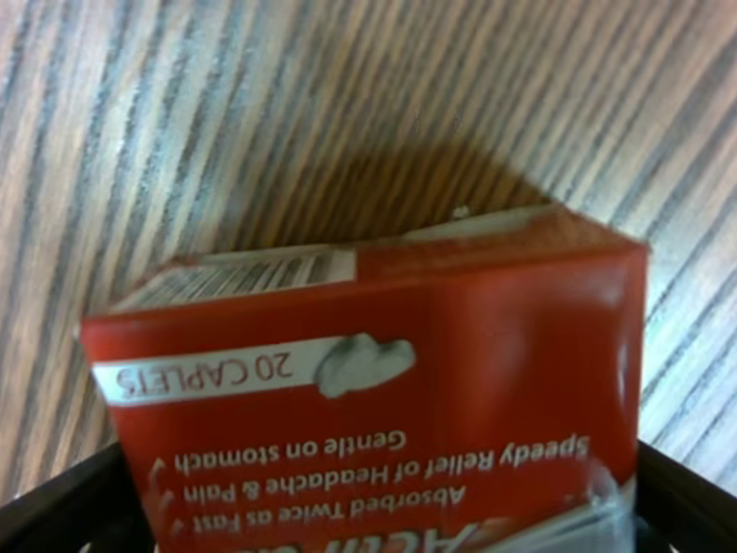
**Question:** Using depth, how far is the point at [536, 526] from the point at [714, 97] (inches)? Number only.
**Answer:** 2.9

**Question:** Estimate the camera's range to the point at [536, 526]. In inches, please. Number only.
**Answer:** 2.7

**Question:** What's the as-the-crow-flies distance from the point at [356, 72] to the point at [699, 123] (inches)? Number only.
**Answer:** 2.3

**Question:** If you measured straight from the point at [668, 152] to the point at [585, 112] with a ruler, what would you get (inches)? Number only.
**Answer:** 0.7

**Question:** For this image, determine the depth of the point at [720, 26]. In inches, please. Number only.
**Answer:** 3.1

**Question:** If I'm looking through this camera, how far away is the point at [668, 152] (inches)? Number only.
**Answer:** 3.3

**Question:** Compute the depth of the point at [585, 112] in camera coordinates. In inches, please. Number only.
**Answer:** 3.2

